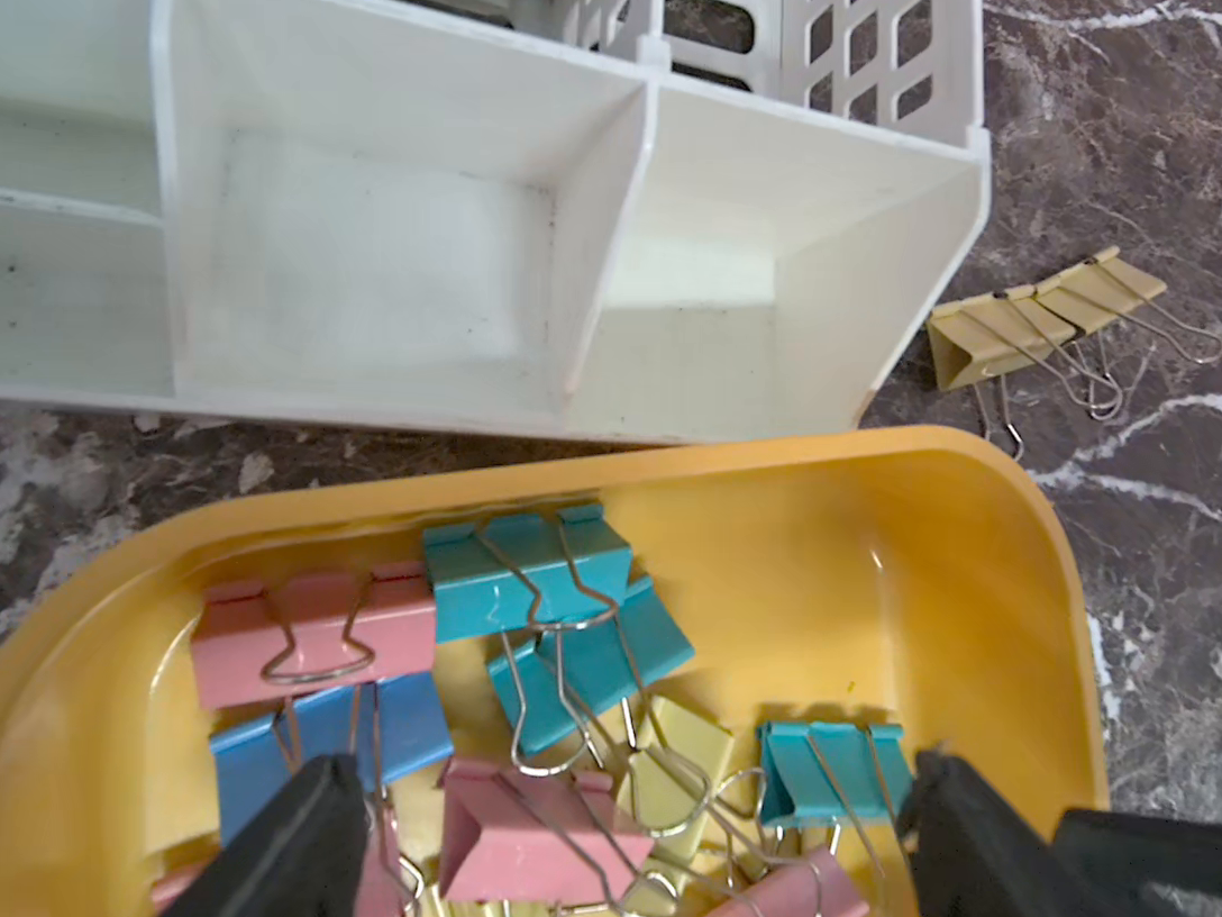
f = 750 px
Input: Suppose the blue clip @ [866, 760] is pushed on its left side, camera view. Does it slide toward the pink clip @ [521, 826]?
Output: No
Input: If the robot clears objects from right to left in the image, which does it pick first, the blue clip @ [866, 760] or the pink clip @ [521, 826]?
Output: The blue clip
